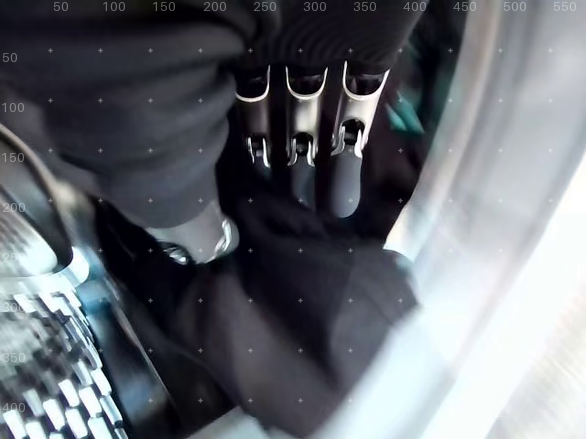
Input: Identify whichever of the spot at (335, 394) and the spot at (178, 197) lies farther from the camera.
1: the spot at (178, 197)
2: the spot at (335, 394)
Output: 2
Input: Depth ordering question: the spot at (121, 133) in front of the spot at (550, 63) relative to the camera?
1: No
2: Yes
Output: 2
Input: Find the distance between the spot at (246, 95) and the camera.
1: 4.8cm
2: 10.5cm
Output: 2
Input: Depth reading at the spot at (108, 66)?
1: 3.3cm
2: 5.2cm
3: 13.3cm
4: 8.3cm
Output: 2
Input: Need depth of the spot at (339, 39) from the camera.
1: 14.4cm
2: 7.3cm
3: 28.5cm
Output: 2
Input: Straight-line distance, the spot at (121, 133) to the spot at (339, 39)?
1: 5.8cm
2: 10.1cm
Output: 1
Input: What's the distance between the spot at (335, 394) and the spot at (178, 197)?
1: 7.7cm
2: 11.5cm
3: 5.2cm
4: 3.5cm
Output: 2
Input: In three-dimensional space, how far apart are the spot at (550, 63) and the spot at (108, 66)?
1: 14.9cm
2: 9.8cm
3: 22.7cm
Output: 1
